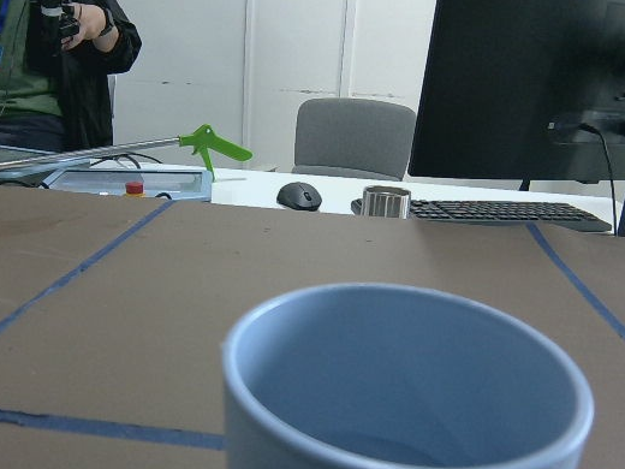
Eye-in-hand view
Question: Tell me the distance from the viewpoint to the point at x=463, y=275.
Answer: ~47.3 centimeters

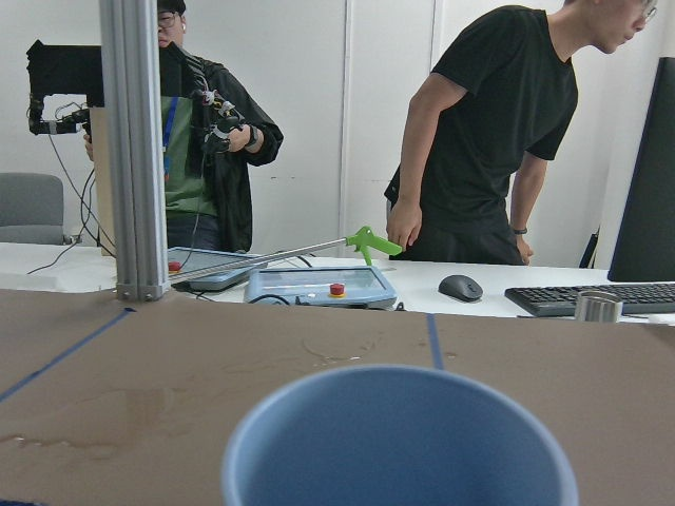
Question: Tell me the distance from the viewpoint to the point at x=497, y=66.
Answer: ~115.8 centimeters

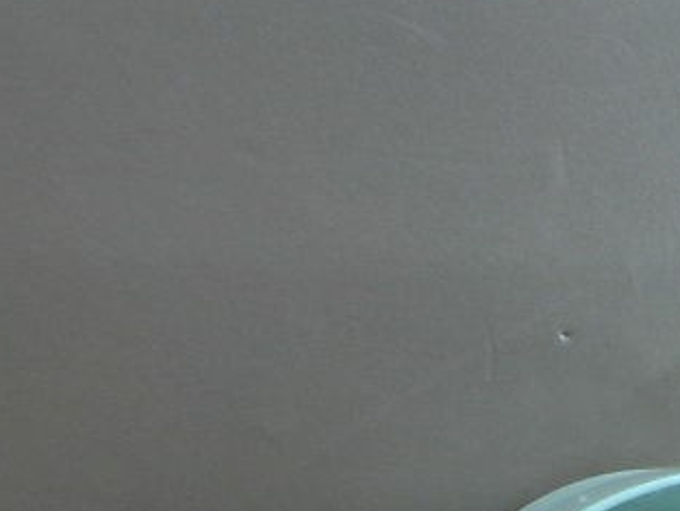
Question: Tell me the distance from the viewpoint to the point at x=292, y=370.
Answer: ~21.4 centimeters

